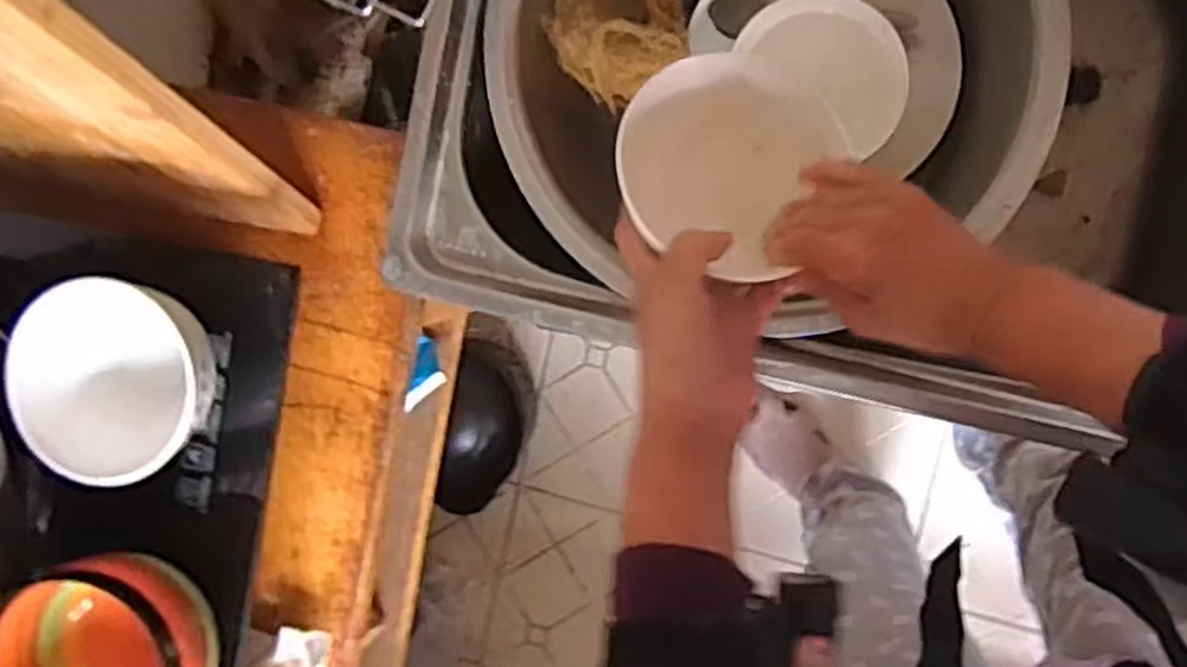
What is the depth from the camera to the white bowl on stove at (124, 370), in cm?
53.4
